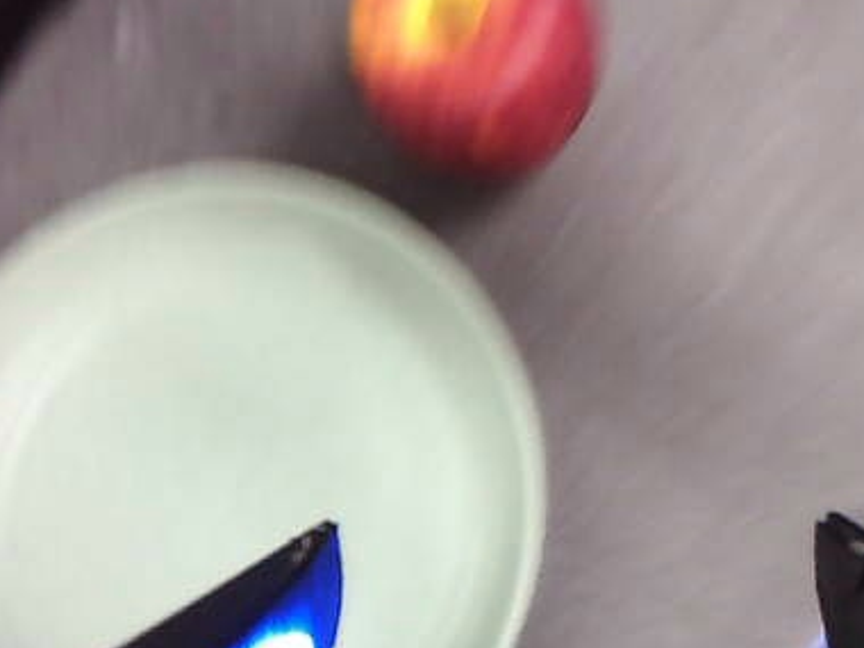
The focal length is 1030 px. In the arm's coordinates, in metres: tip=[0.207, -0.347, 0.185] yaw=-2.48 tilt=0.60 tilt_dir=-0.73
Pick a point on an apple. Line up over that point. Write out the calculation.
Apple: at (476, 23)
Spot straight below the gripper: (658, 574)
Error right in the image ≈ -0.037 m
Error up in the image ≈ 0.134 m
Image right, in the arm's axes = (cos(yaw), sin(yaw)) = (cos(-2.48), sin(-2.48)) = (-0.789, -0.614)
Image up, in the arm's axes = (-sin(yaw), cos(yaw)) = (0.614, -0.789)
Move = error right × image right + error up × image up = -0.037 × (-0.789, -0.614) + 0.134 × (0.614, -0.789) = (0.111, -0.083) m
Target = tip + move = (0.207, -0.347) + (0.111, -0.083) = (0.318, -0.430) m
Length of the move = √(0.111² + (-0.083)²) = 0.139 m
Already lined up (within 0.02 m)? 0.139 ≥ 0.02, so no
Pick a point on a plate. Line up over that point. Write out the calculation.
Plate: at (228, 355)
Spot straight below the gripper: (658, 574)
Error right in the image ≈ -0.130 m
Error up in the image ≈ 0.067 m
Image right, in the arm's axes = (cos(yaw), sin(yaw)) = (cos(-2.48), sin(-2.48)) = (-0.789, -0.614)
Image up, in the arm's axes = (-sin(yaw), cos(yaw)) = (0.614, -0.789)
Move = error right × image right + error up × image up = -0.130 × (-0.789, -0.614) + 0.067 × (0.614, -0.789) = (0.144, 0.027) m
Target = tip + move = (0.207, -0.347) + (0.144, 0.027) = (0.351, -0.320) m
Length of the move = √(0.144² + 0.027²) = 0.147 m
Already lined up (within 0.02 m)? 0.147 ≥ 0.02, so no
